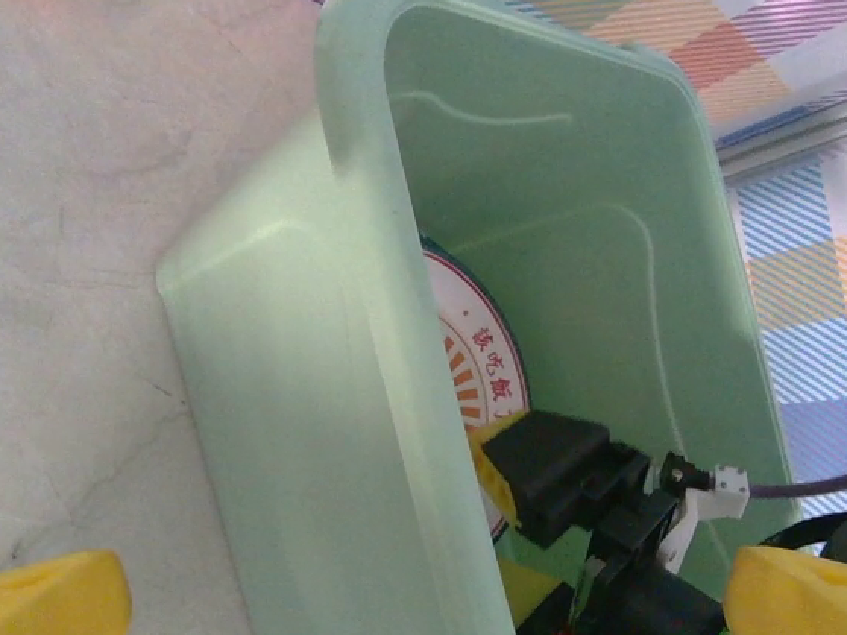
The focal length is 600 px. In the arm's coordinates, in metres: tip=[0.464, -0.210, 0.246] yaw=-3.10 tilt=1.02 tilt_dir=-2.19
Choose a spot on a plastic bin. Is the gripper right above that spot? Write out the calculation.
Plastic bin: at (545, 149)
Where the gripper would land: (47, 549)
Error right in the image: about 0.176 m
Error up in the image: about 0.204 m
Image right, in the arm's axes = (cos(yaw), sin(yaw)) = (cos(-3.10), sin(-3.10)) = (-0.999, -0.042)
Image up, in the arm's axes = (-sin(yaw), cos(yaw)) = (0.042, -0.999)
Move = error right * image right + error up * image up = 0.176 * (-0.999, -0.042) + 0.204 * (0.042, -0.999) = (-0.167, -0.211) m
Target = tip + move = (0.464, -0.210) + (-0.167, -0.211) = (0.297, -0.421) m
Length of the move = sqrt((-0.167)^2 + (-0.211)^2) = 0.269 m
Lined up (within 0.02 m)? 0.269 >= 0.02, so no
